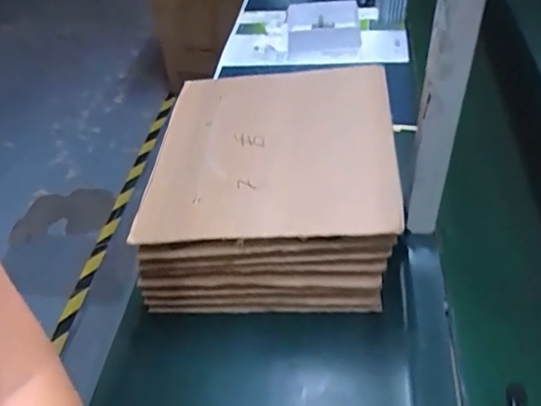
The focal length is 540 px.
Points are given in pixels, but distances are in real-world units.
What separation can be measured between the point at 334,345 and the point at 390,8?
0.950 metres

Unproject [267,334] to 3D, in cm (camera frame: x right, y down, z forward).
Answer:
(-0.4, 16.7, 67.6)

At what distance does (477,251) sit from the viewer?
709 mm

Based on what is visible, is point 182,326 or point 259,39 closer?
point 182,326

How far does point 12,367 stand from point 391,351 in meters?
0.440

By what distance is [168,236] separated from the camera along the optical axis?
605 mm

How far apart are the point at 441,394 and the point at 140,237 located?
1.229ft

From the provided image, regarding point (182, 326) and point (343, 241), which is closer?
point (343, 241)

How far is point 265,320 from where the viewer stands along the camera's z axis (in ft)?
2.248

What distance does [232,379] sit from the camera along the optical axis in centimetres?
63.3

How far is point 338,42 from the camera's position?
1120mm

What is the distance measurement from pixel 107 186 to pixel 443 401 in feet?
5.548

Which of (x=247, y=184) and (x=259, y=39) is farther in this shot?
(x=259, y=39)

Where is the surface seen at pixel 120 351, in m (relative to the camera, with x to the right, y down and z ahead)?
(-0.182, 0.180, 0.654)

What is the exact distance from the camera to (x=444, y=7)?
534mm

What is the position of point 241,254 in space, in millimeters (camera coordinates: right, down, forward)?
(-33, 58, 609)

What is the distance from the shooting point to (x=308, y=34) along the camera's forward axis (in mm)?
1149

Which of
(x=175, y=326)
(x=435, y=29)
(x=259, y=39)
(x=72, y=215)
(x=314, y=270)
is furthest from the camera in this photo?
(x=72, y=215)

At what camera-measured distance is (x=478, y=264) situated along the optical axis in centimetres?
71.6

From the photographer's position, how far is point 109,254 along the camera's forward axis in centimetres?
175.9

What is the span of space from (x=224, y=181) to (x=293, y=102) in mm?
180

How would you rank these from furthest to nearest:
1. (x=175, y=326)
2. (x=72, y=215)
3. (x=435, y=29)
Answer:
1. (x=72, y=215)
2. (x=175, y=326)
3. (x=435, y=29)

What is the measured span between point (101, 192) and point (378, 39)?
1.214 meters
